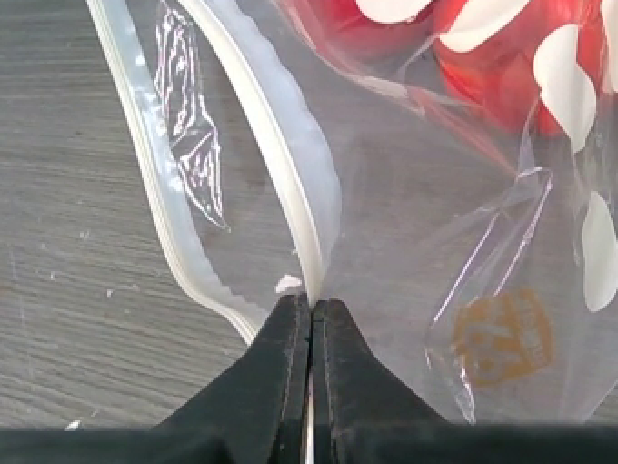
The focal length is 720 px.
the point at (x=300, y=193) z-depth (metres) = 0.13
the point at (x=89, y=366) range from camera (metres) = 0.29
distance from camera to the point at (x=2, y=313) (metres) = 0.32
